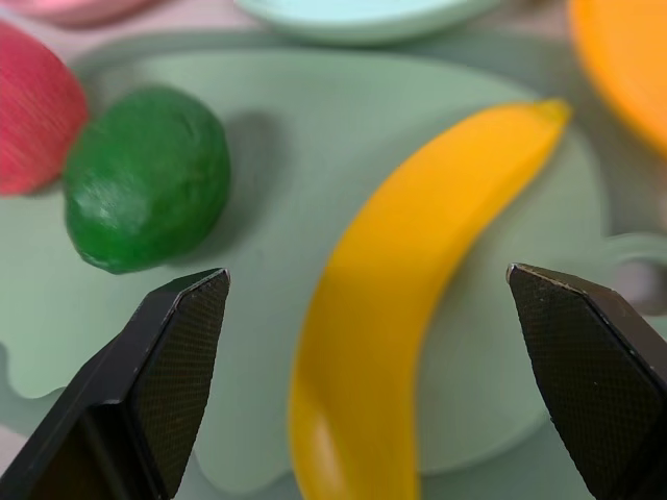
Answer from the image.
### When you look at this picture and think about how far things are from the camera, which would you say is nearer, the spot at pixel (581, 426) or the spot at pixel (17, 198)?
Closer: the spot at pixel (581, 426)

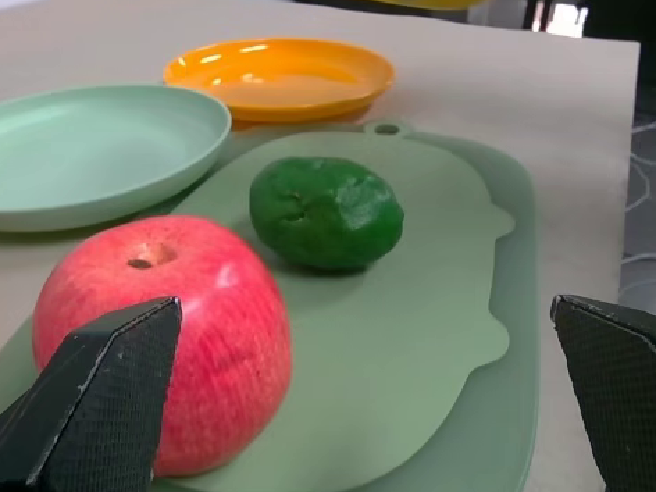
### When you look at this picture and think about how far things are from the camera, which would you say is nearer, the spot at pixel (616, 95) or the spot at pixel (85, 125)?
Closer: the spot at pixel (85, 125)

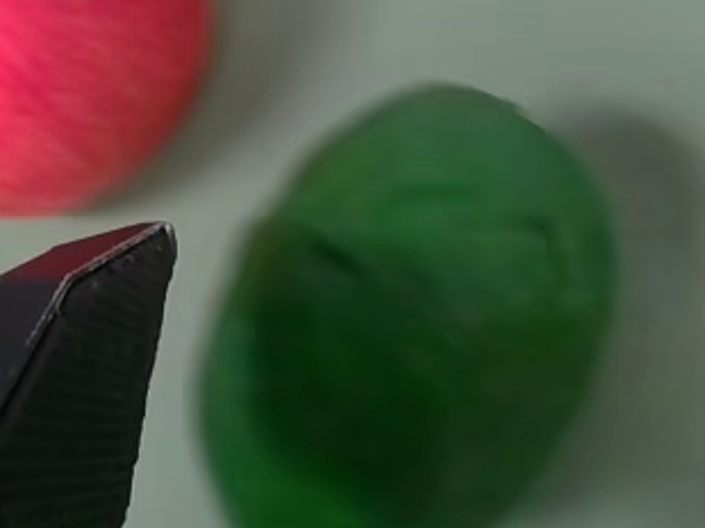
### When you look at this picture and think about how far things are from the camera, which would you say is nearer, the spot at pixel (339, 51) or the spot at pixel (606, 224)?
Closer: the spot at pixel (606, 224)

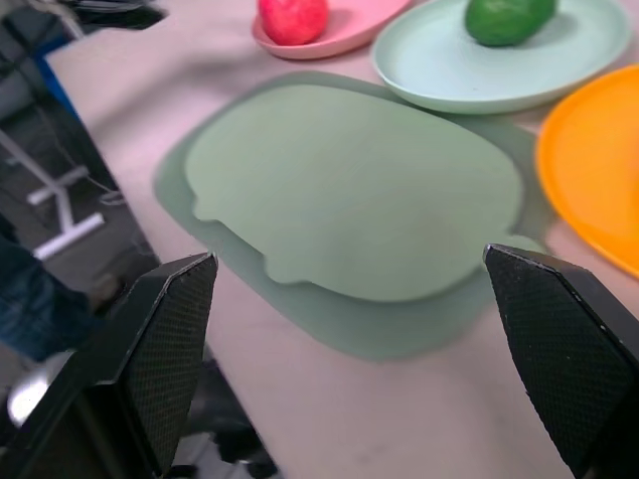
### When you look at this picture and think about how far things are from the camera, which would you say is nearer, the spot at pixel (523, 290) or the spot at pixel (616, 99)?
Closer: the spot at pixel (523, 290)

